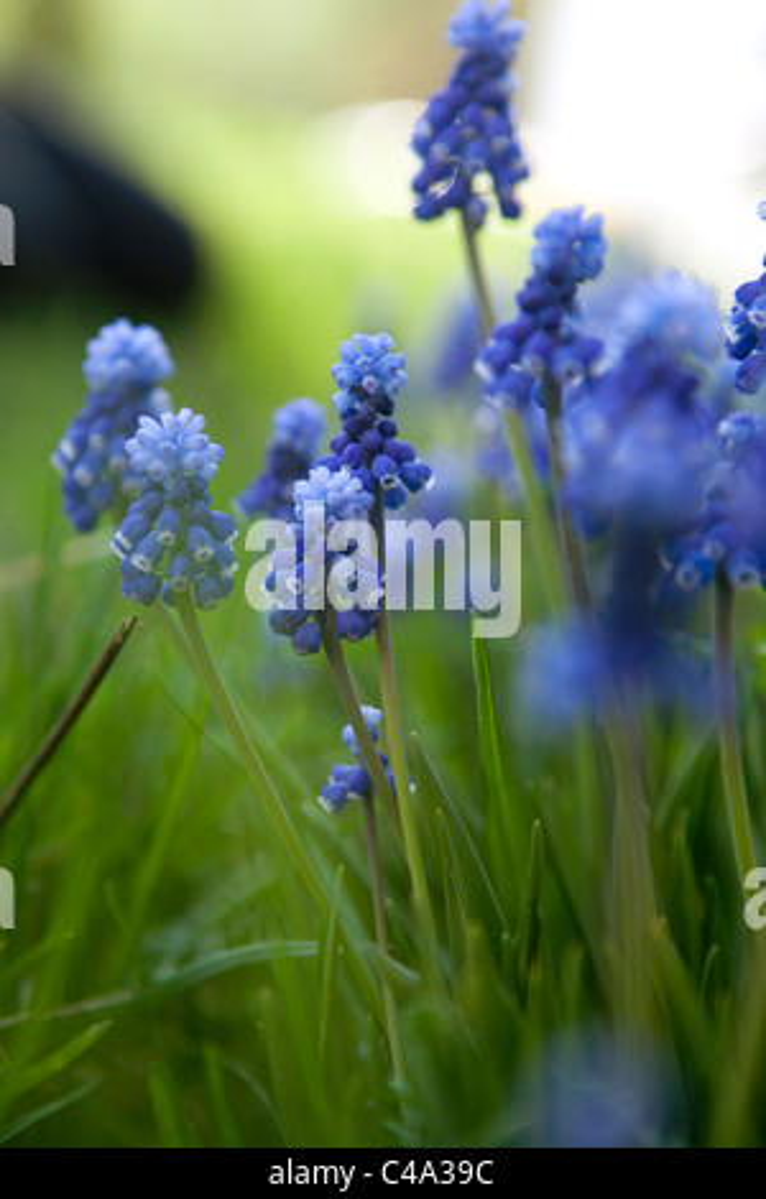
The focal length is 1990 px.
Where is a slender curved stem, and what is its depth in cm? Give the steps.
Position in the image: (399, 756)
Edge pixels: (379, 485), (435, 975)
Size in the image = sqrt((435 - 379)^2 + (975 - 485)^2) = 493 px
True size: about 7.7 cm
Depth = focal length * true size / size in the image = 1990 * 7.7 / 493 = 31.1 cm
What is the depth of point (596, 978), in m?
0.344
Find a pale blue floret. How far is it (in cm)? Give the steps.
Position in the image: (111, 419)
Edge pixels: (77, 529), (141, 325)
Size in the image = sqrt((141 - 77)^2 + (529 - 325)^2) = 214 px
True size: about 4.0 cm
Depth = focal length * true size / size in the image = 1990 * 4.0 / 214 = 37.2 cm
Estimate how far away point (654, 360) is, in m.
0.287
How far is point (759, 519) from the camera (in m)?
0.290
